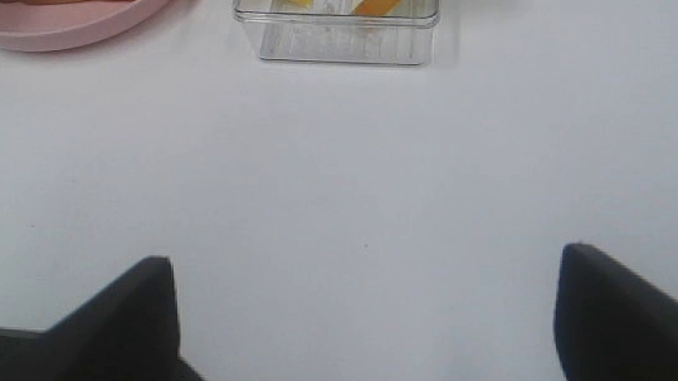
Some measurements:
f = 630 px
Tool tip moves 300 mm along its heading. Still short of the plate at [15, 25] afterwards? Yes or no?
yes
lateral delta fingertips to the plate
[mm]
left 244
